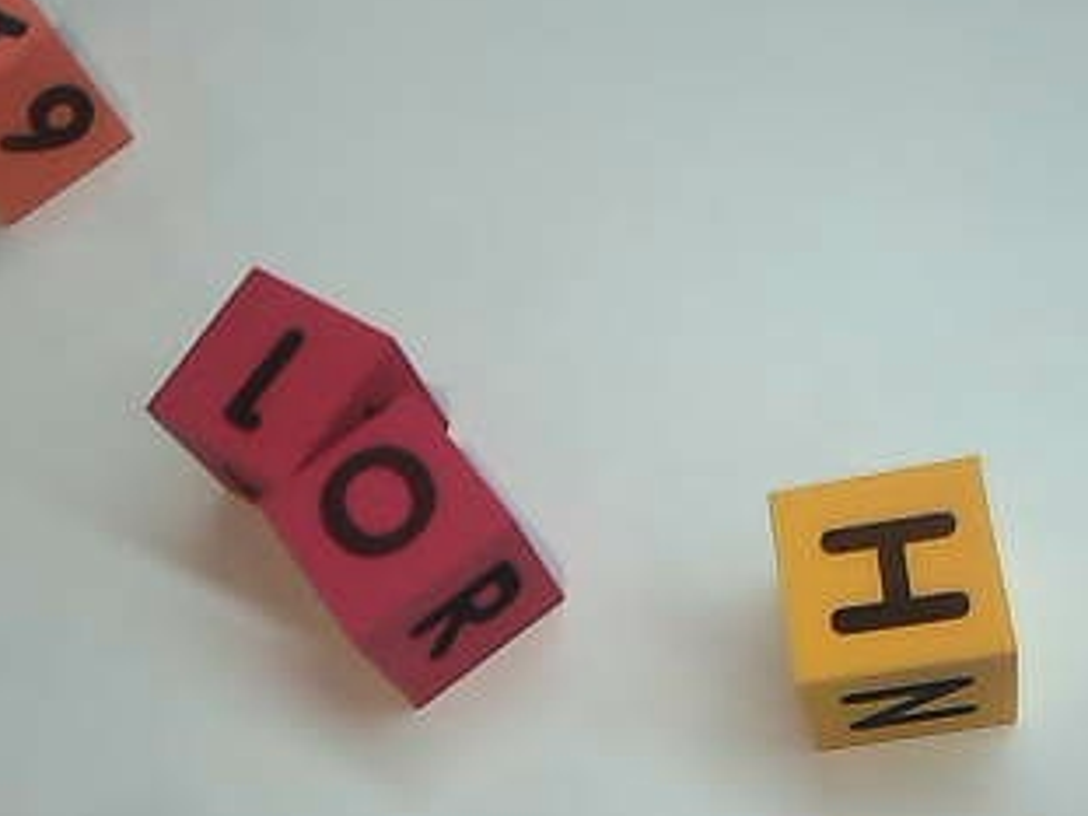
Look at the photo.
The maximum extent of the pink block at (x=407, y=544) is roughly 6.9 cm.
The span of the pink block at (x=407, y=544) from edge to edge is 4.9 cm.
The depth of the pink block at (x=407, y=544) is 39.1 cm.
